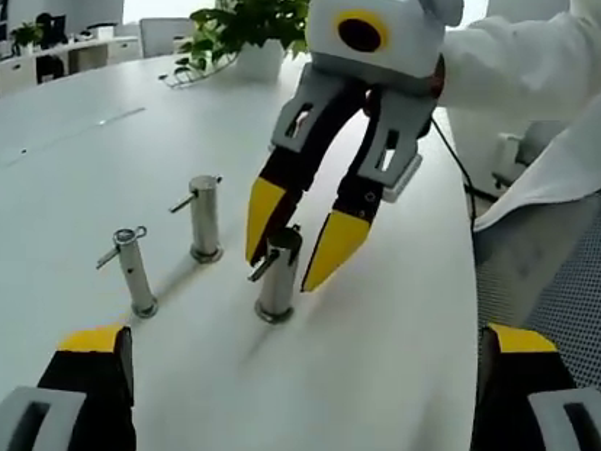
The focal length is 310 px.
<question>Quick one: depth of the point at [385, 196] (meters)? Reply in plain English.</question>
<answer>The point at [385, 196] has a depth from the camera of 0.165 m.</answer>
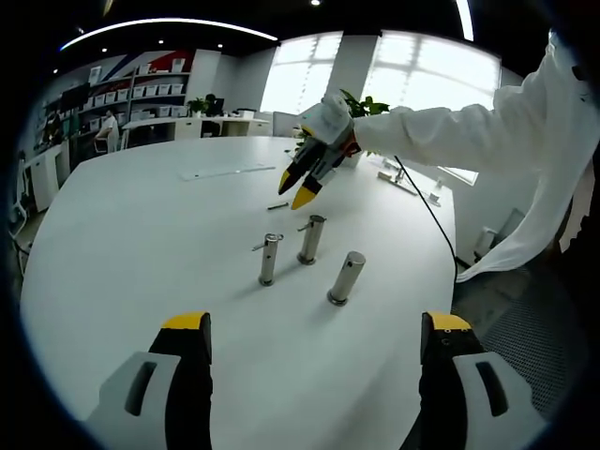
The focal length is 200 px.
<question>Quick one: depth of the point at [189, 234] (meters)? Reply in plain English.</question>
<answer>The point at [189, 234] has a depth from the camera of 0.249 m.</answer>
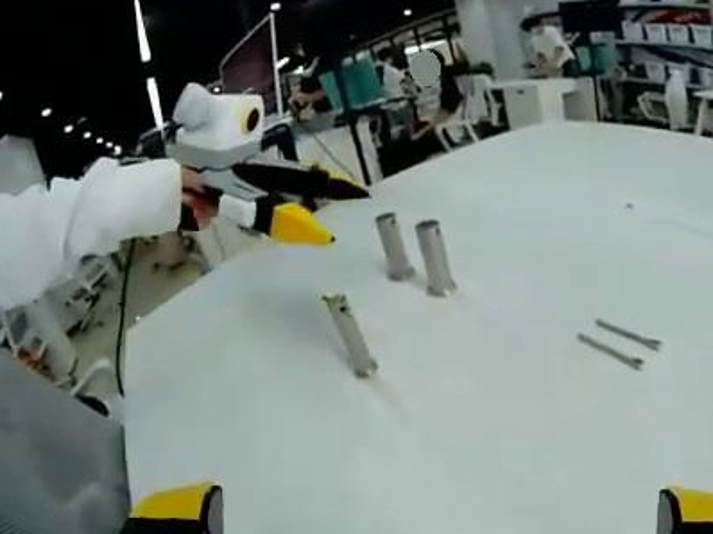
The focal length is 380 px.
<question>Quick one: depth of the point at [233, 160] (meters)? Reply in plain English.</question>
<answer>The point at [233, 160] has a depth from the camera of 0.326 m.</answer>
